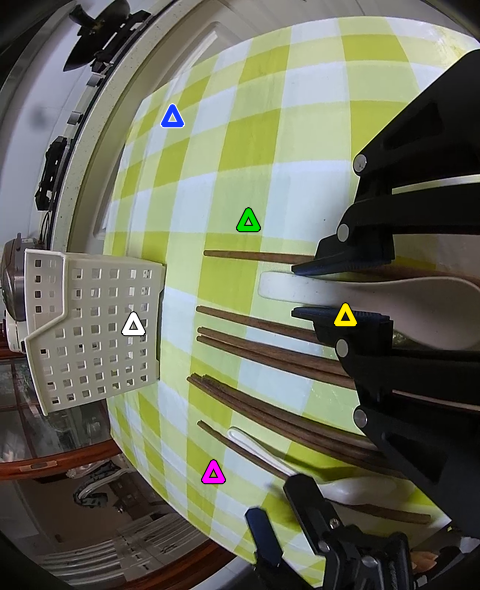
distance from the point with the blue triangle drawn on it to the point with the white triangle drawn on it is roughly 28.0 cm
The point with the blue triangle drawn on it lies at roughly 23.4 cm from the camera.
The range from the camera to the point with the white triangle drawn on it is 20.7 cm.
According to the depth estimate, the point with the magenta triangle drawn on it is 20.4 cm from the camera.
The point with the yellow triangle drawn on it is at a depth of 8.1 cm.
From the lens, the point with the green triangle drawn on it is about 16.5 cm away.
